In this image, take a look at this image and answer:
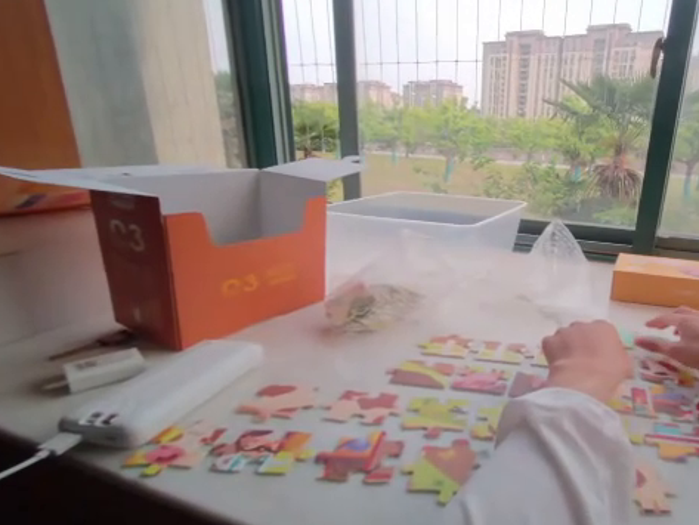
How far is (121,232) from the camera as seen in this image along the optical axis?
23.31 inches

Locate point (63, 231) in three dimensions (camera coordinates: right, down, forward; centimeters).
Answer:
(-36.4, -6.3, 80.2)

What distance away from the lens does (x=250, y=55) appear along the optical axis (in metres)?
1.141

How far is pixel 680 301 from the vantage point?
0.566 metres

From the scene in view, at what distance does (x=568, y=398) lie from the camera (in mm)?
314

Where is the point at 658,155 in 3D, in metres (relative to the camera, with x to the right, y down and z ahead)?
(0.518, -0.243, 0.676)

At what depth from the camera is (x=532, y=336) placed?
55.3 centimetres

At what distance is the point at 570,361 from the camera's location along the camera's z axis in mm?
367

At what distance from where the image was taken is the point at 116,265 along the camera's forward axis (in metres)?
0.632

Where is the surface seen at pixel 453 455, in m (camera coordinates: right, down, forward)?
(0.081, 0.197, 0.374)

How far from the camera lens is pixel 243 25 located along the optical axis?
43.45 inches

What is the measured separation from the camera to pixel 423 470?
364 mm

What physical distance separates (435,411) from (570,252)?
0.423 metres
